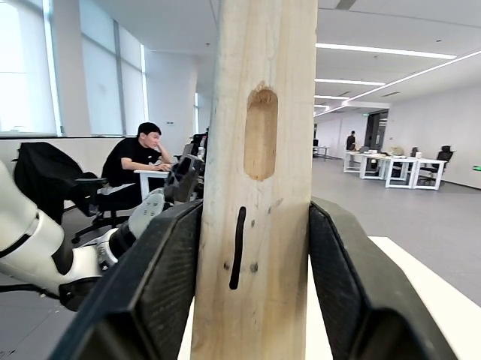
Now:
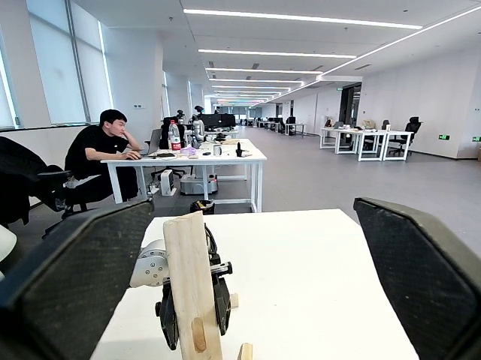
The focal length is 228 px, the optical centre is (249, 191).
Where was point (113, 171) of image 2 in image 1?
[145, 181]
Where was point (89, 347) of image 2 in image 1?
on the gripper
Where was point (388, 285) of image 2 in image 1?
on the gripper
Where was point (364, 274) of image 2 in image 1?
hidden
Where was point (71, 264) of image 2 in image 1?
on the gripper
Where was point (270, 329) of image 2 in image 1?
out of view
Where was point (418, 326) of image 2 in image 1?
on the gripper
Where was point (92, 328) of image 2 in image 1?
on the gripper
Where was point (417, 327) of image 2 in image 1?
on the gripper
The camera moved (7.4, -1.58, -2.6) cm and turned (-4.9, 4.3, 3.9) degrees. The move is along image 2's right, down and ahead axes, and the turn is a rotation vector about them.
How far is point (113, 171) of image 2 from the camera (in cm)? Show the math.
Match in image 1: (145, 181)
Lens distortion: small
With the camera's turn undone = (145, 181) rotated by (4.9, -4.3, -3.9) degrees = (122, 169)
Disparity in x = 122 - 113 = 9 px, too small to triangulate
Depth by eye ≈ 178.2 cm
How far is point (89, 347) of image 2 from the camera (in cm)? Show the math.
Match in image 1: it moves with the camera, so can't triangulate
Depth by eye ≈ 6.1 cm
